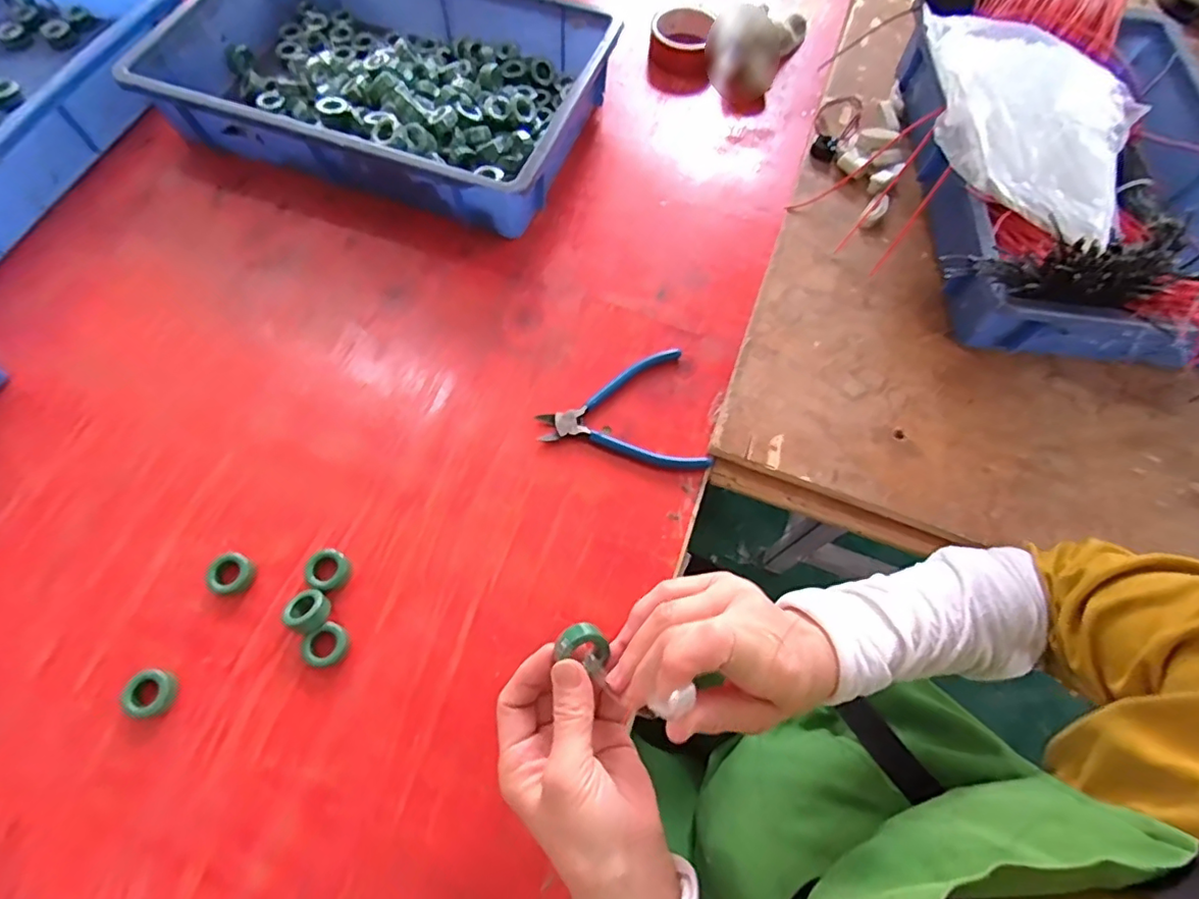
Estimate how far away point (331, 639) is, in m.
0.408
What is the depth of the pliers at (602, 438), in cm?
50.0
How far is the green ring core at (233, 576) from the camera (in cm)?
43.2
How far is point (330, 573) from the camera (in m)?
0.430
